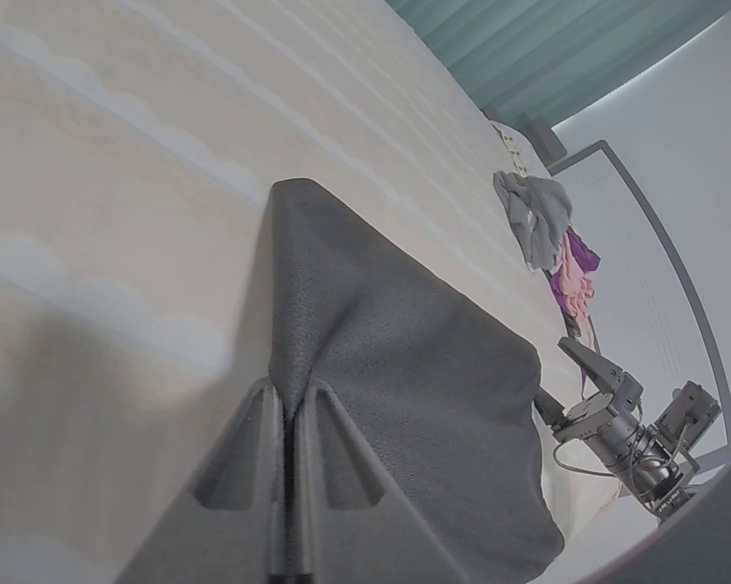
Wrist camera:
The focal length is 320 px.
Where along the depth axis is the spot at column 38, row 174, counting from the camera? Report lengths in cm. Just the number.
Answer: 6.4
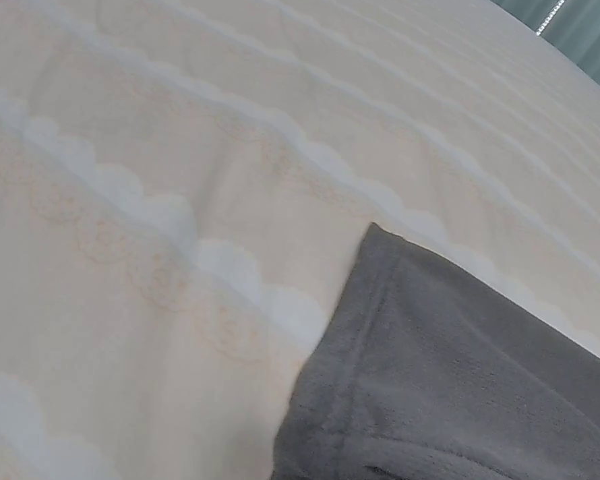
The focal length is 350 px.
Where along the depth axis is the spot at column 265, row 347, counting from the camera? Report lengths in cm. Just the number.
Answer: 11.0
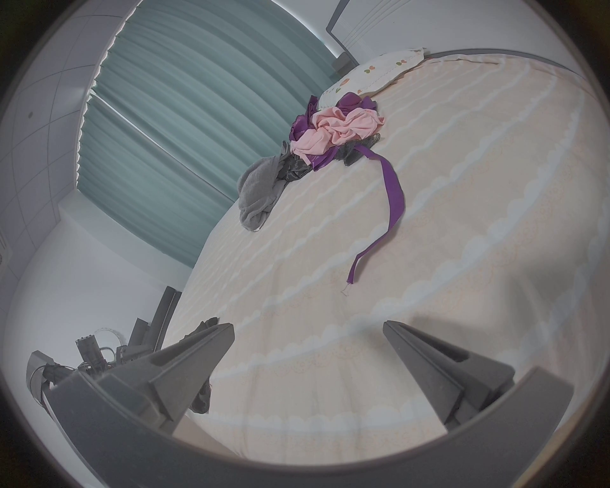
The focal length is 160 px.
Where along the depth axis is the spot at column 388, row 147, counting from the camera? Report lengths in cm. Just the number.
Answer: 22.1
